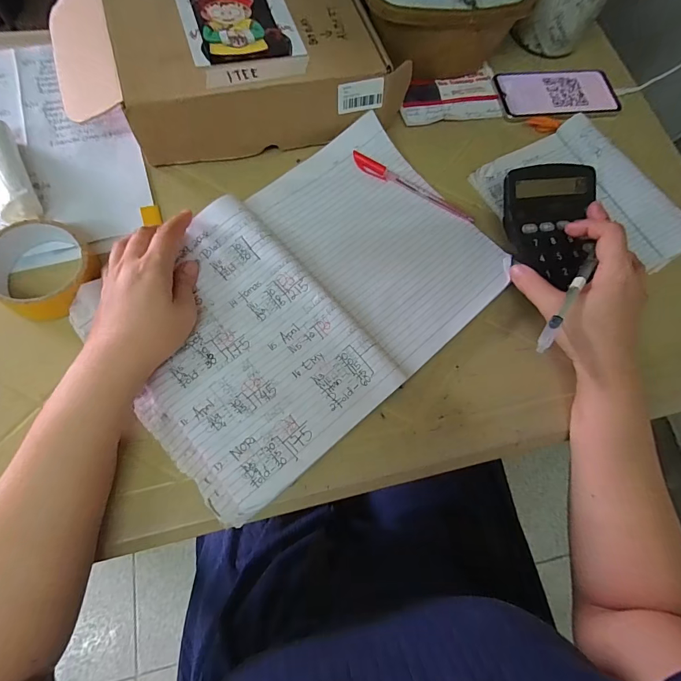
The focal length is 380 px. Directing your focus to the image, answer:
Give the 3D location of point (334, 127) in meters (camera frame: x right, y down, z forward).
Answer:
(-0.007, -0.238, 0.424)

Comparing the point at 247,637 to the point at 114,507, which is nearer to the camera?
the point at 114,507

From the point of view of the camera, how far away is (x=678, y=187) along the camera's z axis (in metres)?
0.48

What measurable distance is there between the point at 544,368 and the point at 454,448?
0.13 m

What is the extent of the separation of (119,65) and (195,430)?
0.34 m

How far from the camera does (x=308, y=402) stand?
33.0cm

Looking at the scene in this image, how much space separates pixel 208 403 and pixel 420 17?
0.45m

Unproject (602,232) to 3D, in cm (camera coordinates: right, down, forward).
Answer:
(23.3, -9.6, 33.8)

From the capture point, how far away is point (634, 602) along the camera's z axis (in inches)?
11.90

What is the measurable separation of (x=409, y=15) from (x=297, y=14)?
0.387 ft

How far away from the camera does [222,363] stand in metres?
0.34

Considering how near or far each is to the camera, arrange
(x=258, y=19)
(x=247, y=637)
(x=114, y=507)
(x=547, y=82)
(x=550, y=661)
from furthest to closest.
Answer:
(x=547, y=82) → (x=258, y=19) → (x=247, y=637) → (x=114, y=507) → (x=550, y=661)

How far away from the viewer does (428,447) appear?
342 millimetres

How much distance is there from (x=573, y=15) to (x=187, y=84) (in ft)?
1.54

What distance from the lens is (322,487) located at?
32.2 centimetres

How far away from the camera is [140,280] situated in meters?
0.30

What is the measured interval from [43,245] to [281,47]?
1.001ft

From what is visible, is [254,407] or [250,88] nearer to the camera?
[254,407]

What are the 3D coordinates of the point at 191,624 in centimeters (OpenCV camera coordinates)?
(-17.9, 34.0, 45.5)

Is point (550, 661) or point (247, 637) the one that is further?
point (247, 637)

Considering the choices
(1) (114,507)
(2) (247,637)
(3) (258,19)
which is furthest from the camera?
(3) (258,19)

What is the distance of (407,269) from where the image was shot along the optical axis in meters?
0.40

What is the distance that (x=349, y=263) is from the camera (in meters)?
0.39
